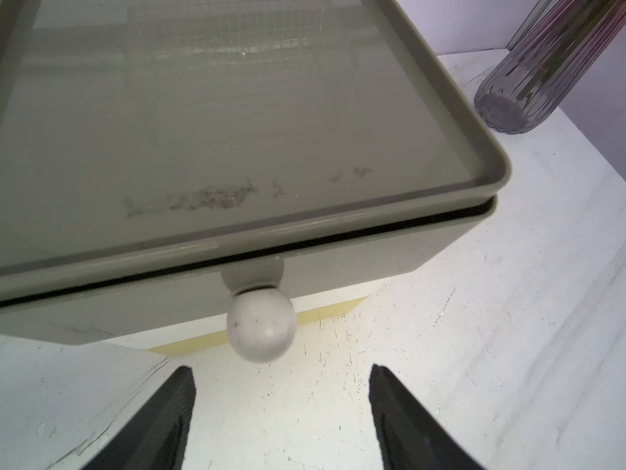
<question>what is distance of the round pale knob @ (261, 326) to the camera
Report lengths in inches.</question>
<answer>3.9</answer>
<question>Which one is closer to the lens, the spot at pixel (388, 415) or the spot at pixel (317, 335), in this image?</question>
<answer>spot at pixel (388, 415)</answer>
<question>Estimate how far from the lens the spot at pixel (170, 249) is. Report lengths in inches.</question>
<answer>3.0</answer>
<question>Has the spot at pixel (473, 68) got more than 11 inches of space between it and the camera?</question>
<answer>yes</answer>
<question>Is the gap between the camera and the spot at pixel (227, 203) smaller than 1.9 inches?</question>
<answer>no</answer>
